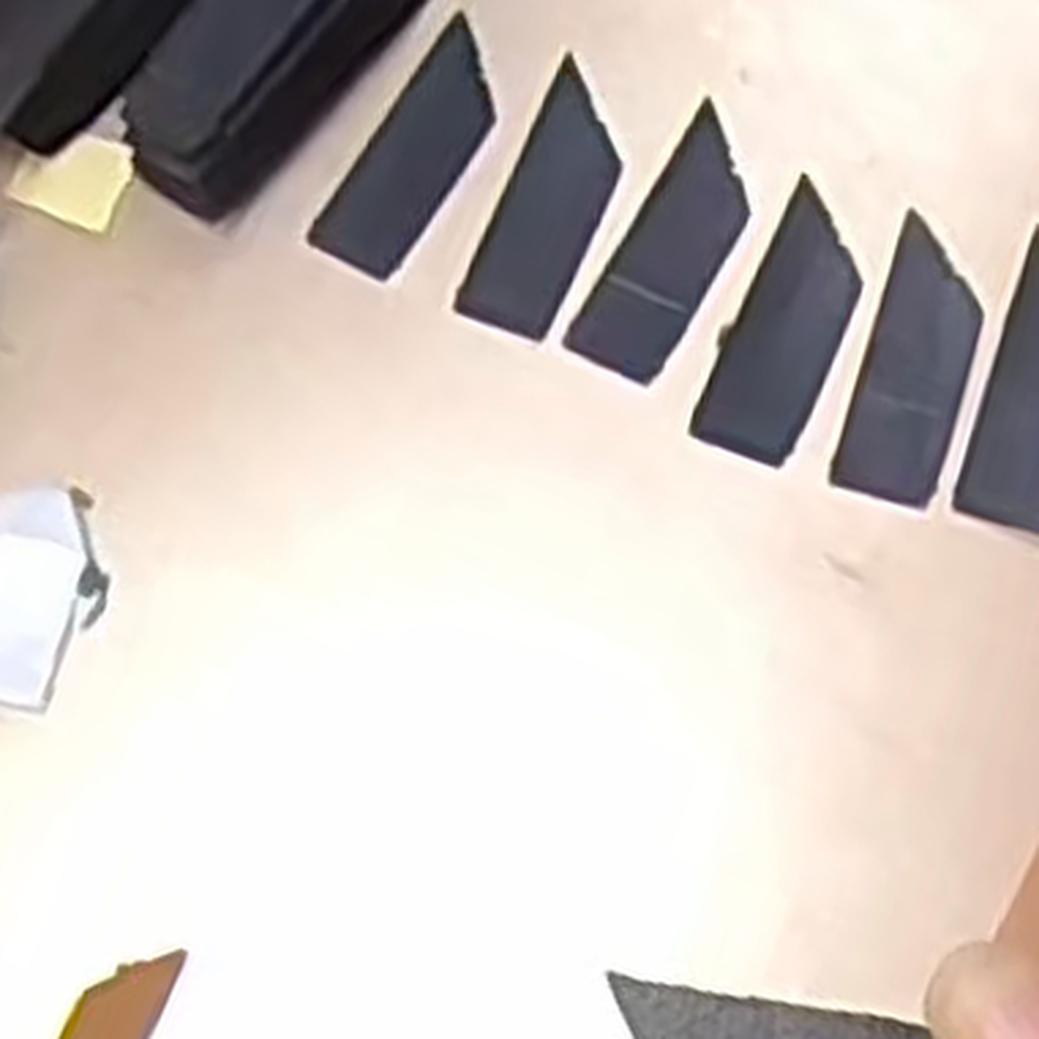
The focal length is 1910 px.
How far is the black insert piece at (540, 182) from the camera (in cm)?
44.0
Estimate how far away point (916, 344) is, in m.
0.419
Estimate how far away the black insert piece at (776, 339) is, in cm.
42.5
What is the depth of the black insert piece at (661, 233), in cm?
43.2
